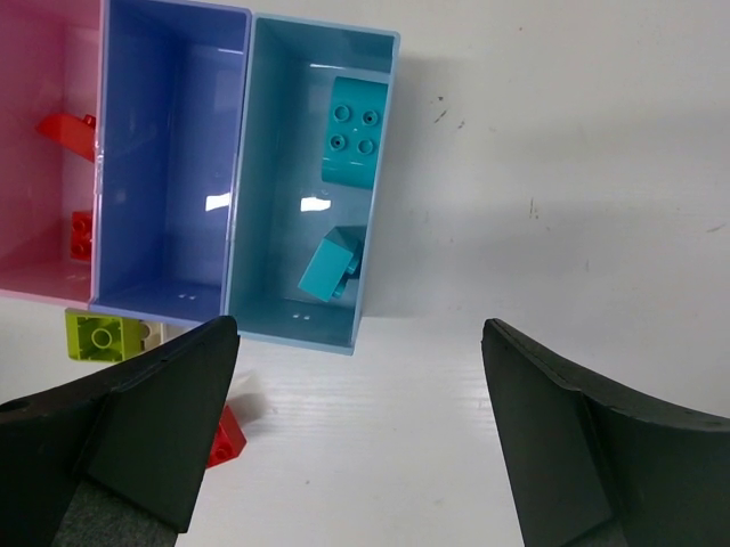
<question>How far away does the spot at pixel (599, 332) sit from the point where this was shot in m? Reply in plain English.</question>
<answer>Depth: 0.310 m.</answer>
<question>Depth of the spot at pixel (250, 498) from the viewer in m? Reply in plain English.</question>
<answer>0.344 m.</answer>
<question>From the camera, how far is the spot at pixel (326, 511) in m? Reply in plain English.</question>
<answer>Maybe 0.342 m.</answer>
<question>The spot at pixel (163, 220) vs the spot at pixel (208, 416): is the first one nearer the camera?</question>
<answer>nope</answer>
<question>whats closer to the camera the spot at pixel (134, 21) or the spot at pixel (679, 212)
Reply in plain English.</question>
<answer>That's the spot at pixel (134, 21).</answer>
